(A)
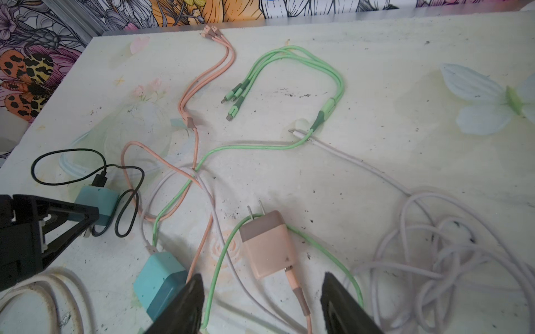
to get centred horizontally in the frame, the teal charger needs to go right.
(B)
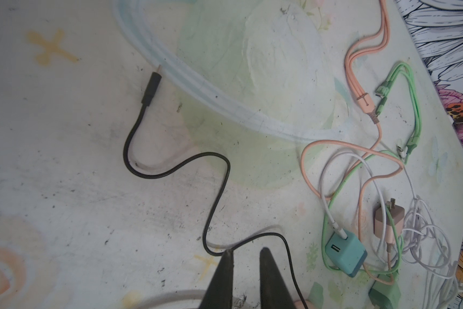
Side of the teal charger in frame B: right.
